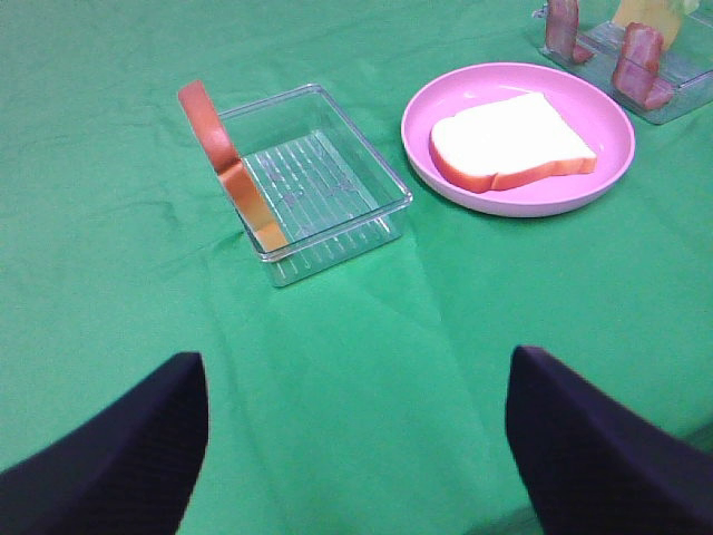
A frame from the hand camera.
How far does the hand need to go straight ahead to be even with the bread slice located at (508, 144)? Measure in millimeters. 401 mm.
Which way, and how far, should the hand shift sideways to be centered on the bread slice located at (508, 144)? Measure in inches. Something like 6 in to the right.
